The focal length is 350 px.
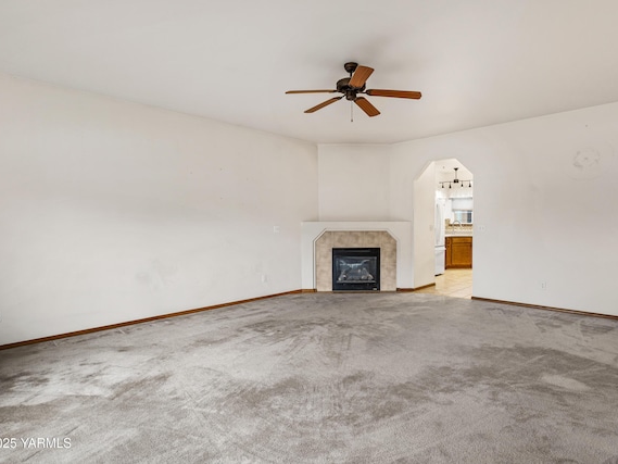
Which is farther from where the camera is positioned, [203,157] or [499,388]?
[203,157]

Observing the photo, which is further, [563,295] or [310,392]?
[563,295]

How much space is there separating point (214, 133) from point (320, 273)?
2.85 m

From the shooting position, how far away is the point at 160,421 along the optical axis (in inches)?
85.1

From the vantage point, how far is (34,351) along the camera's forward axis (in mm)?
3421

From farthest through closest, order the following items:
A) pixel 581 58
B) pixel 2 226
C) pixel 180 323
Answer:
pixel 180 323
pixel 2 226
pixel 581 58

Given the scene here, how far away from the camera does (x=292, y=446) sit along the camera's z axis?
1.88 meters

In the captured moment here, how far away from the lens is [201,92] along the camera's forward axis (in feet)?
12.9

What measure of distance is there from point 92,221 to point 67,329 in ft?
3.92

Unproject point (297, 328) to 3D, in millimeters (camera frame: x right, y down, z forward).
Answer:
(-130, 1102, 3966)

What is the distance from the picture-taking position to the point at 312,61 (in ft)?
10.1

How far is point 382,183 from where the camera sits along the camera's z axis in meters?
6.35

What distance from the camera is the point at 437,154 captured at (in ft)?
18.8

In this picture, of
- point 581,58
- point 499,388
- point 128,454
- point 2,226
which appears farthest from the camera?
point 2,226

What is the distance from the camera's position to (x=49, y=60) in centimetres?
319

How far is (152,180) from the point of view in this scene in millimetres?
4448

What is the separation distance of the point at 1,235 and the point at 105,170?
45.1 inches

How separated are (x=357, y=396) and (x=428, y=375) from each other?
67 centimetres

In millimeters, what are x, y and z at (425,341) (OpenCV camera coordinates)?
(1182, 1111, 3460)

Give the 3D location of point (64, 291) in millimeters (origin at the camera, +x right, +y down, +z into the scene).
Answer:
(-2599, 637, 3826)

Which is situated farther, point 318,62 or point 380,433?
point 318,62

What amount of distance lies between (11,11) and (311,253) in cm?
458

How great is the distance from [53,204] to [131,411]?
8.41 feet
